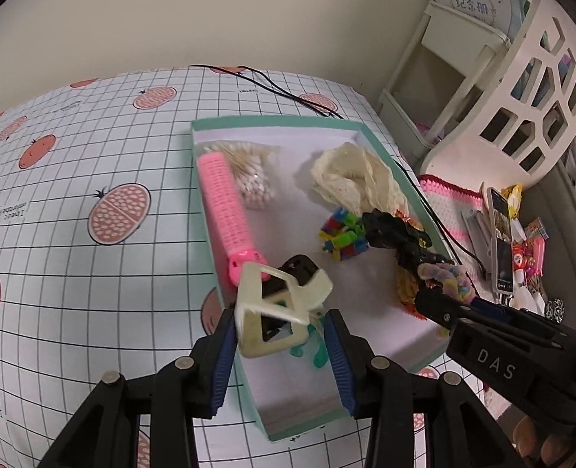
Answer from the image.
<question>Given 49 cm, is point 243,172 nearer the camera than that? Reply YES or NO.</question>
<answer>YES</answer>
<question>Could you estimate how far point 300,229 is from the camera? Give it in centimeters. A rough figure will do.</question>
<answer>23 cm</answer>
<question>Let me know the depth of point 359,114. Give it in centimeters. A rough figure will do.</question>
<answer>40 cm</answer>
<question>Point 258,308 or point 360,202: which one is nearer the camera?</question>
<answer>point 258,308</answer>
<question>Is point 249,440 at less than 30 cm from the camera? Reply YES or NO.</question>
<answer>YES</answer>
